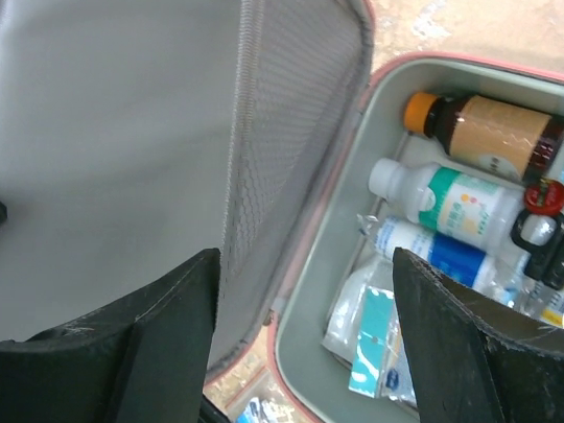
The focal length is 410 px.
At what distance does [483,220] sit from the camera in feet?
0.815

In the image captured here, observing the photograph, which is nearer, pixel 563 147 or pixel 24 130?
pixel 24 130

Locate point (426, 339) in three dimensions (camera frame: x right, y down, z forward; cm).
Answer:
(3.7, 3.3, 10.2)

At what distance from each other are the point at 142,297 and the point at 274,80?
0.303 feet

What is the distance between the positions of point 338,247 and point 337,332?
77mm

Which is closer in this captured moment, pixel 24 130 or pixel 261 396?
pixel 24 130

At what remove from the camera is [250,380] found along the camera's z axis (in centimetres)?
41.7

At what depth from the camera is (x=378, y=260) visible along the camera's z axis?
12.27 inches

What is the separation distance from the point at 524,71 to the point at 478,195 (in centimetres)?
7.8

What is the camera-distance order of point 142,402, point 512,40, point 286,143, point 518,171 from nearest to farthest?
point 142,402, point 286,143, point 518,171, point 512,40

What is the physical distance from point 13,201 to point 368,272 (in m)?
0.256

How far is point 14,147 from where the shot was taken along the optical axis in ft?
0.309

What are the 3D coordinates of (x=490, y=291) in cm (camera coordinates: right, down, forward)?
(14.1, 5.4, 26.7)

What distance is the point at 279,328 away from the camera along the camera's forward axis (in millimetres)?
298

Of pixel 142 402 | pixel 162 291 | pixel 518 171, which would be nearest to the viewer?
pixel 142 402

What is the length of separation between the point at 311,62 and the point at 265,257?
126 millimetres

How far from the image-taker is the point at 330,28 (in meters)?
0.182

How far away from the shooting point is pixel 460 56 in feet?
0.763

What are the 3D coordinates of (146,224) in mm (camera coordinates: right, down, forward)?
(-46, 4, 144)

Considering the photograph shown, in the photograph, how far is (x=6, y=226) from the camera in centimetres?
10.0

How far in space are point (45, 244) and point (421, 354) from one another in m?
0.104

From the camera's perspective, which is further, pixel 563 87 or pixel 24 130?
pixel 563 87

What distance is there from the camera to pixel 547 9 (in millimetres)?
270
